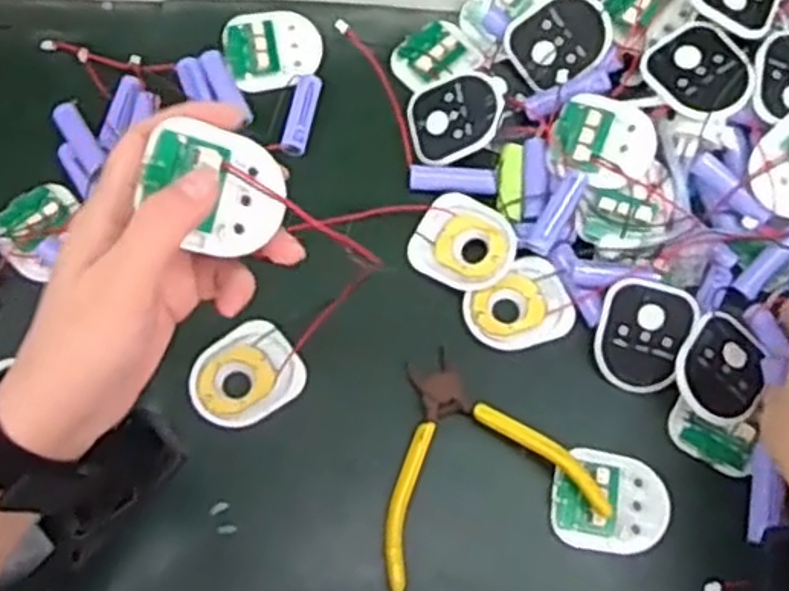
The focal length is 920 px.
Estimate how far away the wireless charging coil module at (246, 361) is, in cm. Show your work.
Edges: (195, 410), (291, 343)
Real size ≈ 6.3 cm
Apparent size = √((291 - 195)² + (410 - 343)²) = 117 px
Depth = focal length × real size / apparent size = 920 × 6.3 / 117 = 49.5 cm
